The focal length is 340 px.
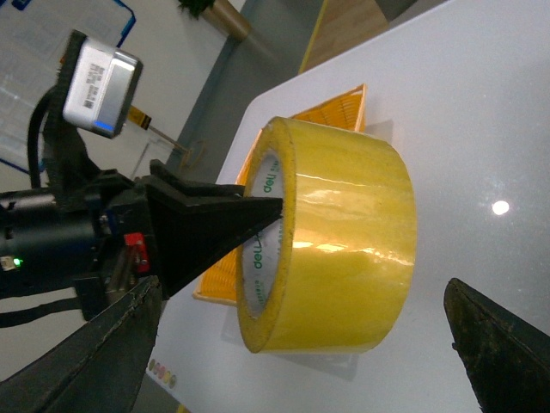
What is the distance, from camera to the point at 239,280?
0.19m

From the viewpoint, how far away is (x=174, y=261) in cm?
16.6

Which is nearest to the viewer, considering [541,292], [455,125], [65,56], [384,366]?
[65,56]

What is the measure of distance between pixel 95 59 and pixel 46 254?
0.293 feet

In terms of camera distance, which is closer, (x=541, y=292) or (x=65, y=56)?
(x=65, y=56)

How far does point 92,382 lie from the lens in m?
0.07

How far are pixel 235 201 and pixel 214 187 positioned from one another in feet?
0.10

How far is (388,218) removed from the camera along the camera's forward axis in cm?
11.7

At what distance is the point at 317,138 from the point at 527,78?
45.1 centimetres

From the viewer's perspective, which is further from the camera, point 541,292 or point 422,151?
point 422,151

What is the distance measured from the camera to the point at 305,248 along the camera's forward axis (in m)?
0.11

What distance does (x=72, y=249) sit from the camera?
156mm

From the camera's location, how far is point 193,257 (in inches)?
6.67

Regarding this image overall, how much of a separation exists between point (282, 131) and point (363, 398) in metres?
0.37

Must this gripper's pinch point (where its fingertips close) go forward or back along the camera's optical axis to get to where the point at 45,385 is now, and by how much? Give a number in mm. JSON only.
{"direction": "back", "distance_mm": 40}

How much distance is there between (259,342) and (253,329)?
0.046 feet

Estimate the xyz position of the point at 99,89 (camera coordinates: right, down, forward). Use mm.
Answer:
(-76, -53, 147)

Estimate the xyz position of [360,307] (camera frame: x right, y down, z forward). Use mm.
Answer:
(29, 33, 116)

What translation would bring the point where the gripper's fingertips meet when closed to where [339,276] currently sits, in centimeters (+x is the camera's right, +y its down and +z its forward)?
(1.3, -0.1, 1.2)

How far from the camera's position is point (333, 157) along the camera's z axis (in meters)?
0.12

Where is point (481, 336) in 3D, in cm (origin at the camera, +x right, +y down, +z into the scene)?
(5.1, 3.1, 8.3)

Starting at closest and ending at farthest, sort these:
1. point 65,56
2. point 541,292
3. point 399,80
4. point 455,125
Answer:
point 65,56, point 541,292, point 455,125, point 399,80

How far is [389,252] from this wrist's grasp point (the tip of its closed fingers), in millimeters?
35

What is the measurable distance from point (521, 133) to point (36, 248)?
48.7cm

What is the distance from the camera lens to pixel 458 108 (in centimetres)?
48.8

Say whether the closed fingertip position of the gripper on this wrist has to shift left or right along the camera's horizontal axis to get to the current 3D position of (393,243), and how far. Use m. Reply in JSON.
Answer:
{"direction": "right", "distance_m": 0.032}
